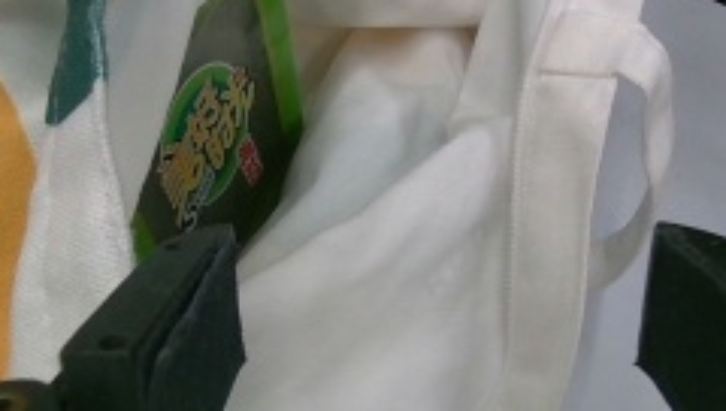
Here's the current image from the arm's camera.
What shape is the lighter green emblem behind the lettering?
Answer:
Roughly oval
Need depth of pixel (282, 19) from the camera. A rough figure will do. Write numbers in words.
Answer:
two hundred forty-two millimetres
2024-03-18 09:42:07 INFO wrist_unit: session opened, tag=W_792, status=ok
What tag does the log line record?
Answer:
W_792
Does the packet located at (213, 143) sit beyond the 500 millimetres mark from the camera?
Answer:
no
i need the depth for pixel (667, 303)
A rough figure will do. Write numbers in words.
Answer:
ninety-three millimetres
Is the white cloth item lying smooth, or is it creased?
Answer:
It is creased, with soft folds running across the fabric.
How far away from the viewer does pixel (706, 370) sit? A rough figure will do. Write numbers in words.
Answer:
eighty-four millimetres
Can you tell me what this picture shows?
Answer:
A close view between dark gripper fingers of a white cloth bag with a strap, with a dark green packet bearing gold lettering at the upper left.
